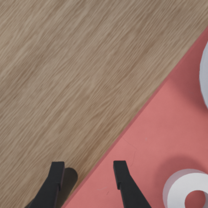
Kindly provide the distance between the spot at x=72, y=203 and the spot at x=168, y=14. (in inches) I get 38.9 inches.
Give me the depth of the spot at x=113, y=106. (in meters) Roughly 0.903 meters.
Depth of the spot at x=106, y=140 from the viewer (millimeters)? Looks like 887 millimeters.
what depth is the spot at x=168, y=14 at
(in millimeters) That's 939 millimeters.
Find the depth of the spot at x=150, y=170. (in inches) About 9.3 inches from the camera.
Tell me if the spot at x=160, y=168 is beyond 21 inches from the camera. No
